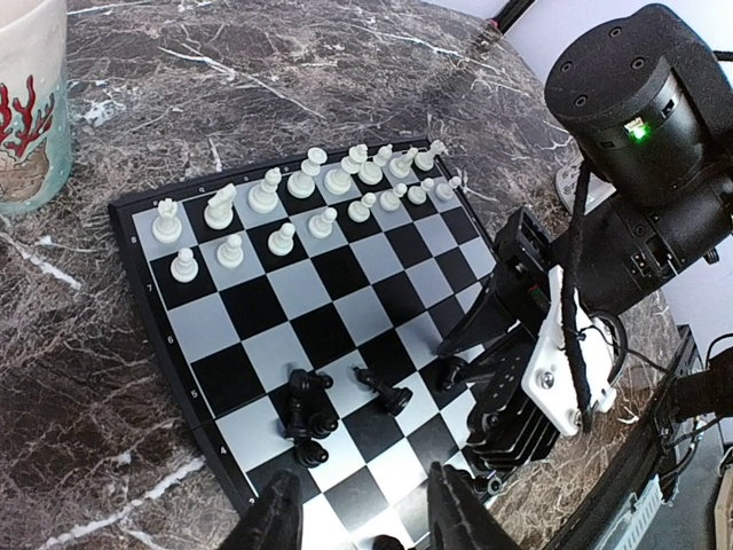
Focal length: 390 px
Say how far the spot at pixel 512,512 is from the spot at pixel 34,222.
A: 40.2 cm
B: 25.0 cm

A

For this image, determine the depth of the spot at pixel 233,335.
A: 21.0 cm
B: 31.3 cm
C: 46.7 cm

A

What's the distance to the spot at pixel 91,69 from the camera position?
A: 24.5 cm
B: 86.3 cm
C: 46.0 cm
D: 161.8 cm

A

